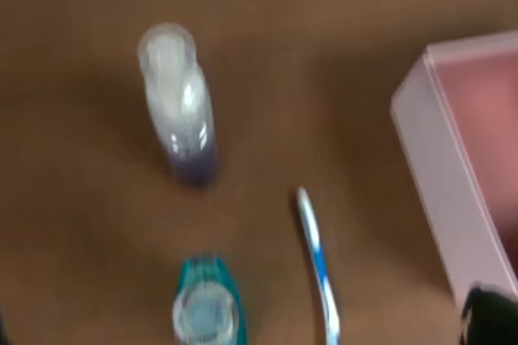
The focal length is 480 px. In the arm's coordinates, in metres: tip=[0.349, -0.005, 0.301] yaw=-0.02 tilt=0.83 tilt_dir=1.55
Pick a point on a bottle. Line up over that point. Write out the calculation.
Bottle: pixel (174, 81)
Spot straight below the gripper: (239, 328)
Error right in the image ~ -0.041 m
Error up in the image ~ 0.143 m
Image right, in the arm's axes = (cos(yaw), sin(yaw)) = (cos(-0.02), sin(-0.02)) = (1.000, -0.020)
Image up, in the arm's axes = (-sin(yaw), cos(yaw)) = (0.020, 1.000)
Move = error right * image right + error up * image up = -0.041 * (1.000, -0.020) + 0.143 * (0.020, 1.000) = (-0.038, 0.144) m
Target = tip + move = (0.349, -0.005) + (-0.038, 0.144) = (0.311, 0.139) m
Distance to move = sqrt((-0.038)**2 + 0.144**2) = 0.149 m
Lined up already (within 0.02 m)? 0.149 >= 0.02, so no
